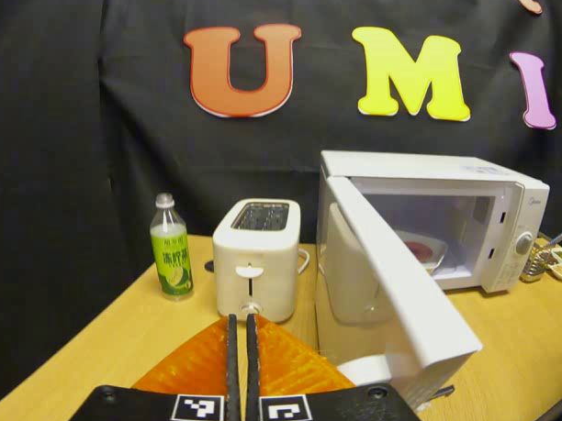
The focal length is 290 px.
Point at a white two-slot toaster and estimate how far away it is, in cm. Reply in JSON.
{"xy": [258, 261], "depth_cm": 36.5}
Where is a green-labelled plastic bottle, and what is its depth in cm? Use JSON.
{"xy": [171, 248], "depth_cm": 42.9}
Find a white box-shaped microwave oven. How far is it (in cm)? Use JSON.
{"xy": [474, 216], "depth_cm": 41.0}
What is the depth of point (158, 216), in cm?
43.2
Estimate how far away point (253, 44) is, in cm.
66.4
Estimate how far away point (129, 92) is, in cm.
69.9
